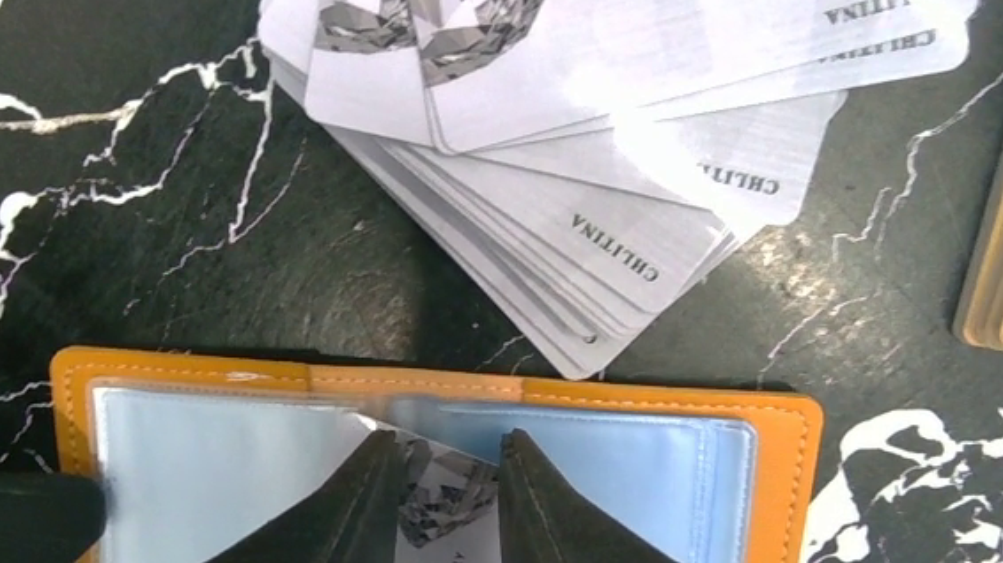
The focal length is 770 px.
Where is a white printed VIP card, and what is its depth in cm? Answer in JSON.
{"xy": [592, 16], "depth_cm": 12.2}
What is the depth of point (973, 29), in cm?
13.7
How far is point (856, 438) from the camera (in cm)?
15.5
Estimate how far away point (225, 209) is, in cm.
15.6
